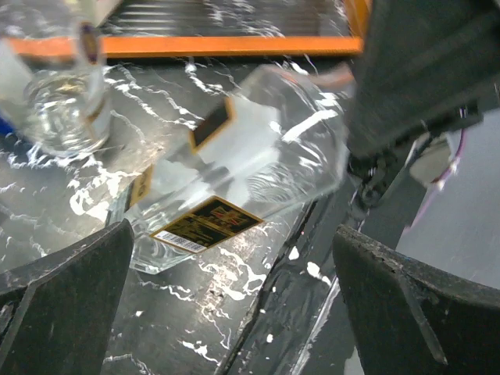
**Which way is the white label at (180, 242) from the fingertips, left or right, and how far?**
left: 1.5 inches

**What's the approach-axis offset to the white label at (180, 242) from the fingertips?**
1.7 inches

